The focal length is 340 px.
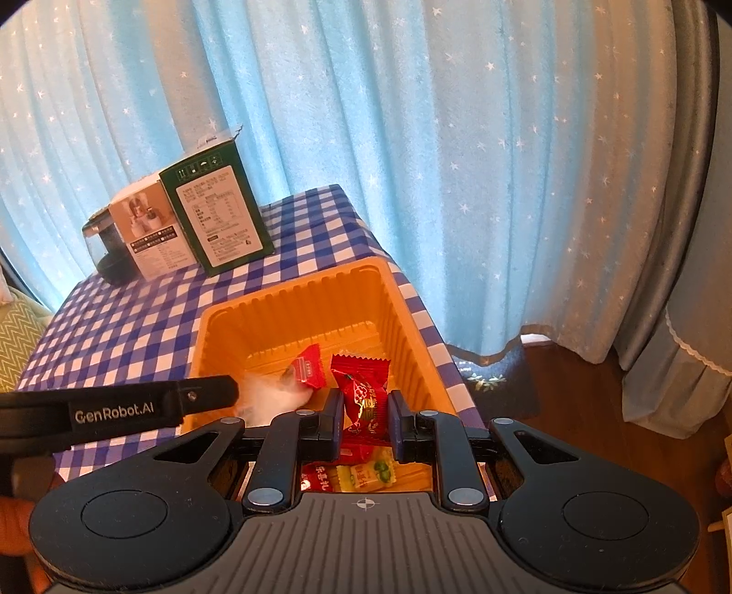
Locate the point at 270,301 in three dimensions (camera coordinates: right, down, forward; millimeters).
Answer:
(-102, -16, 363)

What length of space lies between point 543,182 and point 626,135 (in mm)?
288

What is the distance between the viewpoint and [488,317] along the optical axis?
3.294 feet

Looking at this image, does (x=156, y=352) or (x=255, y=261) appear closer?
(x=156, y=352)

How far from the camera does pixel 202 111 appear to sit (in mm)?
582

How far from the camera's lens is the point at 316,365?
0.996ft

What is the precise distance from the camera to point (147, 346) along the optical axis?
1.427 feet

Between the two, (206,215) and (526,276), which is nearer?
(206,215)

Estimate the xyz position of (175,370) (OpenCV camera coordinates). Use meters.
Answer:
(-0.245, 0.070, 0.394)

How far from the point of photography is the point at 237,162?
439 mm

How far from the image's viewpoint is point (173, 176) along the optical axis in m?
0.417

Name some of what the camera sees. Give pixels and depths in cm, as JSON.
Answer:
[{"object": "yellow-green packet", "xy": [366, 475], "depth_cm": 24.5}, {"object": "orange tray", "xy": [403, 315], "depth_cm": 29.6}, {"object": "red candy packet", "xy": [364, 395], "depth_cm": 13.8}]

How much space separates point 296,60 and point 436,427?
0.738 metres

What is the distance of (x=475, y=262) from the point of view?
886mm

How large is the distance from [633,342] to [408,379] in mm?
1106

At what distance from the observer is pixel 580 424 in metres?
0.945

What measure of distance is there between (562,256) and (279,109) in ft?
2.936
